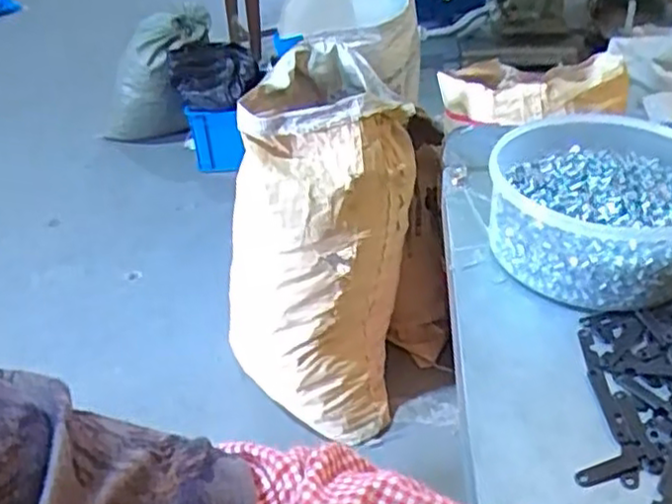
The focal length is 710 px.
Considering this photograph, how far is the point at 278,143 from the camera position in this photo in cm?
121.2

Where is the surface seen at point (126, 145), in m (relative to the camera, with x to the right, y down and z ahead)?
(-0.728, -0.370, 2.468)

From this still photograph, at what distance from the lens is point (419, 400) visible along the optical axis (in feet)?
4.98

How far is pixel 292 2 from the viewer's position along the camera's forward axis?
5.712ft

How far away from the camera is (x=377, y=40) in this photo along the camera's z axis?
151.3 cm

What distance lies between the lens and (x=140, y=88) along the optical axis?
225.7cm

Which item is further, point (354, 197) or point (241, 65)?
point (241, 65)

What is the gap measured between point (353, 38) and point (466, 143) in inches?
39.52

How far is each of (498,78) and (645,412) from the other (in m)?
1.19

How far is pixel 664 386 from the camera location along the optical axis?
40.7cm

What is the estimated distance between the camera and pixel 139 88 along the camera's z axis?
7.405 ft

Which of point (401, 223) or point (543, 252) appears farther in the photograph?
point (401, 223)

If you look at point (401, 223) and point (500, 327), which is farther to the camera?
point (401, 223)

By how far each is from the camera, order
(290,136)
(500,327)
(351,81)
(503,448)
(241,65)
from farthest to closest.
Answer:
(241,65) > (351,81) > (290,136) > (500,327) > (503,448)

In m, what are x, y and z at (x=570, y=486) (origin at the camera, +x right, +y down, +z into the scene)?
(0.117, 0.118, 0.361)

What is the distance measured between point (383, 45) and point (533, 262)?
112.4 cm

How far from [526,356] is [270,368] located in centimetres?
100.3

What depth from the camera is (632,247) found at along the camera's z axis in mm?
446

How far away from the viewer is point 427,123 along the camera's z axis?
158.3 centimetres

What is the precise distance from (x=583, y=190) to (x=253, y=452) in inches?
12.12

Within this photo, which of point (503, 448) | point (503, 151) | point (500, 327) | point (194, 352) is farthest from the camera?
point (194, 352)

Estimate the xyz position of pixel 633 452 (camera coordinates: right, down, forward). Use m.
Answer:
(0.154, 0.103, 0.373)

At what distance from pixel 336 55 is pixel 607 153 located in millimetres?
961
